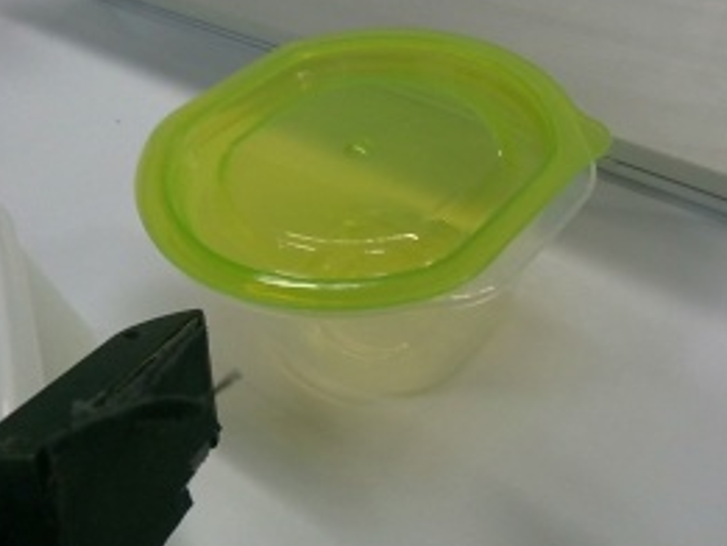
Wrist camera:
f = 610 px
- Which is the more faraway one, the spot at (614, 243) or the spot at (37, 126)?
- The spot at (37, 126), it's more distant.
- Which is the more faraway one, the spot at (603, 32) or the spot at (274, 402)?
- The spot at (603, 32), it's more distant.
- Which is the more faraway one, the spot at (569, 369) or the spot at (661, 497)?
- The spot at (569, 369), it's more distant.
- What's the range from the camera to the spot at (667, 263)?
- 18.6 centimetres from the camera.
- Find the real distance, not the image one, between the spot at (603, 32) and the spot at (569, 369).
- Just about 16.5 centimetres.
